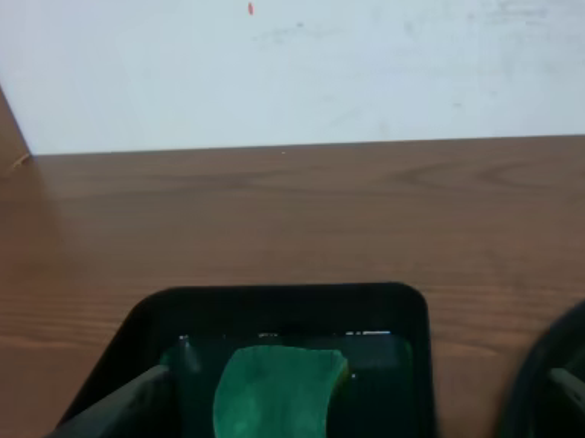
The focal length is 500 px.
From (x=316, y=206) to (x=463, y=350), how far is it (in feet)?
0.782

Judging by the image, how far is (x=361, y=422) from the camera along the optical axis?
278 mm

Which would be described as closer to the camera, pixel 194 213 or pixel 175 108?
pixel 194 213

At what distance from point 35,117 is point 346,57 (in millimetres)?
446

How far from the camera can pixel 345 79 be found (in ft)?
1.926

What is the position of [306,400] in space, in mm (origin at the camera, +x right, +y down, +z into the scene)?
(9, 98, 267)

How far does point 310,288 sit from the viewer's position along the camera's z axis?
0.327 meters

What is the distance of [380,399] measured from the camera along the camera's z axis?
288mm

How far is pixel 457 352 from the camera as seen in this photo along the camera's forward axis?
1.023 ft

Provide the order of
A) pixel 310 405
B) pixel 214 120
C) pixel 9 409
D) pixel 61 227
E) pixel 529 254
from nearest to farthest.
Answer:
pixel 310 405
pixel 9 409
pixel 529 254
pixel 61 227
pixel 214 120

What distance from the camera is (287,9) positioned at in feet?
1.857

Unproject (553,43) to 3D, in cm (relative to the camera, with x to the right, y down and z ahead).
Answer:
(28.2, -19.1, 50.1)

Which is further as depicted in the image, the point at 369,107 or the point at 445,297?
the point at 369,107

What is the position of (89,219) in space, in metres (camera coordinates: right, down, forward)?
(-0.214, 0.001, 0.561)

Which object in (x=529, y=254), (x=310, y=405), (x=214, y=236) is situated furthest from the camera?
(x=214, y=236)

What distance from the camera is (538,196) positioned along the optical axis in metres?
0.456

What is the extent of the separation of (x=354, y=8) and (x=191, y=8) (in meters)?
0.194

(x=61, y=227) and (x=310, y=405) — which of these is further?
(x=61, y=227)

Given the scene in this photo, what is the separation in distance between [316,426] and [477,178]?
1.134ft

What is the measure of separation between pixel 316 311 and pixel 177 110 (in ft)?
1.405

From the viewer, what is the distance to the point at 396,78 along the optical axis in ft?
1.860

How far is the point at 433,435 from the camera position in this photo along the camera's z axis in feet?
0.789

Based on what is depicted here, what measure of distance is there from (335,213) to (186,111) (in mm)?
289
